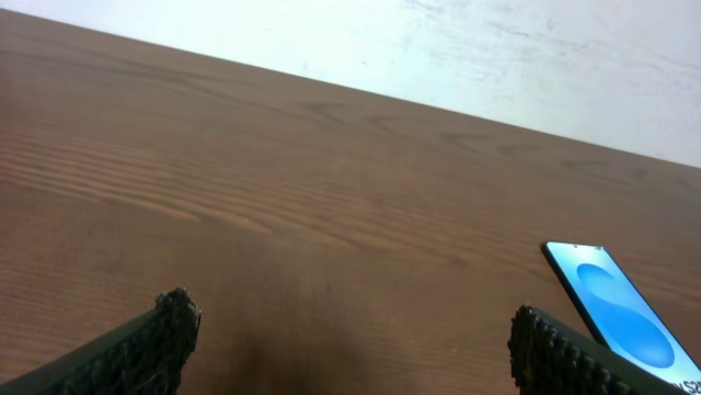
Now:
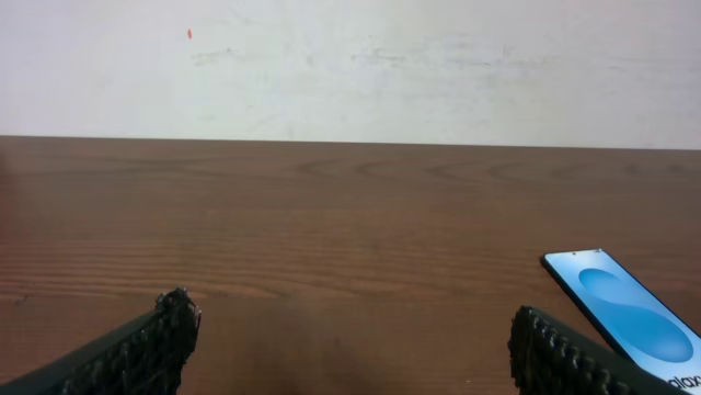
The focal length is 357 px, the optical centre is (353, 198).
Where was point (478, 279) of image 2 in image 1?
[477, 253]
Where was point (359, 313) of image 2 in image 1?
[354, 264]
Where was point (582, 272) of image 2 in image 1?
[580, 266]
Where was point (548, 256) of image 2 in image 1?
[549, 243]
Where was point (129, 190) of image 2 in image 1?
[124, 93]
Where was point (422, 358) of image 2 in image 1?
[412, 320]
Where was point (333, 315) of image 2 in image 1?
[327, 262]
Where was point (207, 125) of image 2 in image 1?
[217, 41]
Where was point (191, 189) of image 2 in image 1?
[192, 105]
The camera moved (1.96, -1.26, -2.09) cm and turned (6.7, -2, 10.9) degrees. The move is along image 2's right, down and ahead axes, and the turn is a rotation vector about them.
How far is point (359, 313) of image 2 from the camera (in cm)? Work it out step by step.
Same point in image 1: (354, 264)
Lens distortion: small
Corrected for the turn = (354, 264) rotated by (-6.7, 2, -10.9) degrees = (384, 306)
Parallax in x = 384 - 359 = 25 px
Pixels from centre = 384 - 353 = 31 px
Depth = (focal length · move right - pixels from centre · move ahead) / parallax = (357 · 1.96 - 31 · (-2.09)) / 25 = (699.72 - (-64.79)) / 25 = 764.51 / 25 = 30.6 cm
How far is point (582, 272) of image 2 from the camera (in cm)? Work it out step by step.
Same point in image 1: (580, 266)
Lens distortion: small
Corrected for the turn = (580, 266) rotated by (-6.7, 2, -10.9) degrees = (617, 264)
Parallax in x = 617 - 582 = 35 px
Pixels from centre = 617 - 353 = 264 px
Depth = (focal length · move right - pixels from centre · move ahead) / parallax = (357 · 1.96 - 264 · (-2.09)) / 35 = (699.72 - (-551.76)) / 35 = 1251.48 / 35 = 35.8 cm
